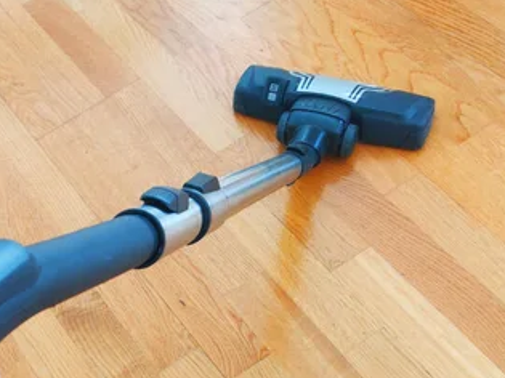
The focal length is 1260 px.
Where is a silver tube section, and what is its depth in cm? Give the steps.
Pixel: (222, 201)
Opposite edges: (153, 260), (298, 160)
Span in the image = sqrt((298 - 153)**2 + (260 - 160)**2) = 176 px
Real span ~ 17.0 cm
Distance = focal length * real span / span in the image = 1260 * 17.0 / 176 = 121.7 cm
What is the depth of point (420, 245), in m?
1.30
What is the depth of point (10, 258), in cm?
89.9
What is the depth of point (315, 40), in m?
1.46
